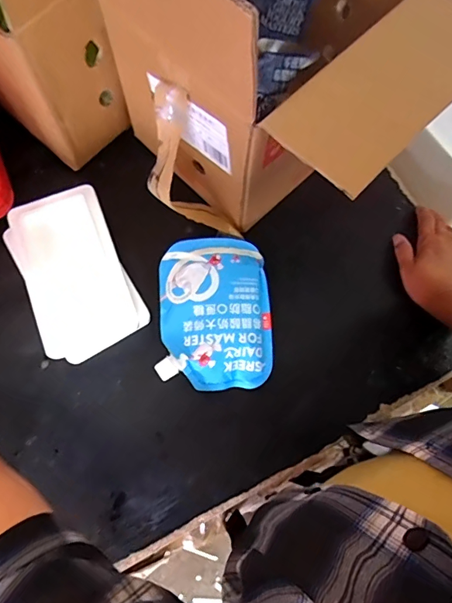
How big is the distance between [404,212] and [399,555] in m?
0.536

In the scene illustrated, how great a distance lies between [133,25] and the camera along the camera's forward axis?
442mm

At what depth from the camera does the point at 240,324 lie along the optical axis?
565 millimetres

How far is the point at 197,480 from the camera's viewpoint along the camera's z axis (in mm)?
537

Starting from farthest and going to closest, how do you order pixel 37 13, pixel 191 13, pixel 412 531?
1. pixel 37 13
2. pixel 191 13
3. pixel 412 531

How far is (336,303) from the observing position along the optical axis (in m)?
0.611

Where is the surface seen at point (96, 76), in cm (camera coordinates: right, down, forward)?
(-16.9, -29.0, 56.8)

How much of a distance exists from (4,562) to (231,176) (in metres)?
0.442

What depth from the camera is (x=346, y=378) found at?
0.599 metres

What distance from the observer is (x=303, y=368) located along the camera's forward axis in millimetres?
606

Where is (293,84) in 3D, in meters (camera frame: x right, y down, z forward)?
(0.104, -0.333, 0.684)

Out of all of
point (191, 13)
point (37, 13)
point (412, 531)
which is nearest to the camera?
point (412, 531)

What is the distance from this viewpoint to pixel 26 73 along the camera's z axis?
1.596 ft

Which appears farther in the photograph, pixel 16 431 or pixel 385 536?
pixel 16 431

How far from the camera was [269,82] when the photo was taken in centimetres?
51.7

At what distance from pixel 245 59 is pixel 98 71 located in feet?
0.980

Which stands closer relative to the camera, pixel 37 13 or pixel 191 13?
pixel 191 13

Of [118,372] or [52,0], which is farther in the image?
[118,372]

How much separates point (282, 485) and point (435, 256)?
1.286 ft

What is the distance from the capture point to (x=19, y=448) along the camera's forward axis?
0.537 meters

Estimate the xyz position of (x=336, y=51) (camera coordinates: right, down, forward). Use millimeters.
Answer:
(157, -356, 639)

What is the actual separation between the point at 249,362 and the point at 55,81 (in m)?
0.416

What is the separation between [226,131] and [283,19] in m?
0.229
